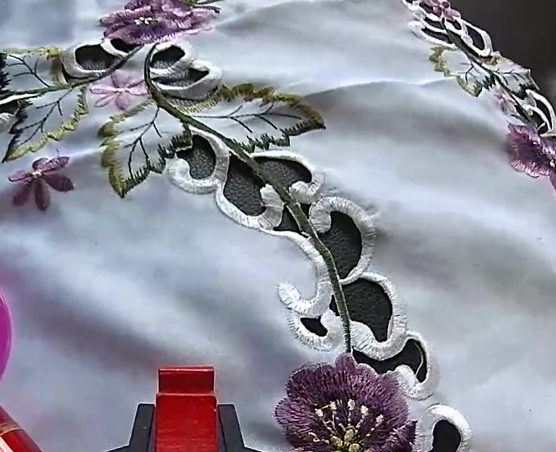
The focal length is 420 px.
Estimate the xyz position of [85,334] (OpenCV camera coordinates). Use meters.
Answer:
(-0.063, 0.035, 0.125)

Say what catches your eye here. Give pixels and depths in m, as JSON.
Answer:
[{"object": "white embroidered tablecloth", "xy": [252, 253], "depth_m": 0.146}]

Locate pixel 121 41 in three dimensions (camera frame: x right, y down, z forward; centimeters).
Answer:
(-7.7, -10.3, 19.9)

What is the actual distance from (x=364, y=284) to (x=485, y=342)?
53 millimetres

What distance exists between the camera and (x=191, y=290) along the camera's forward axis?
136 mm

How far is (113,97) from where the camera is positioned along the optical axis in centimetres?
17.9

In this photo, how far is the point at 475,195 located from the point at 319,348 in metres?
0.102

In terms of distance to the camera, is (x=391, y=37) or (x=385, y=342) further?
(x=391, y=37)

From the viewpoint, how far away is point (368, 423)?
12.0 cm

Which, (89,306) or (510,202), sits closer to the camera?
(89,306)

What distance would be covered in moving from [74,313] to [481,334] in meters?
0.148

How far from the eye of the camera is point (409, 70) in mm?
210

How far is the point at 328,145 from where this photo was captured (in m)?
0.175

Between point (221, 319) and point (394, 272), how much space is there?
0.065 metres

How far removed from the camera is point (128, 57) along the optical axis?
0.193 meters

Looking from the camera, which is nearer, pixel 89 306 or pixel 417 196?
pixel 89 306

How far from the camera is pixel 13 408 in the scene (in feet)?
0.357

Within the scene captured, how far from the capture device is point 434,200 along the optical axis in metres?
0.167
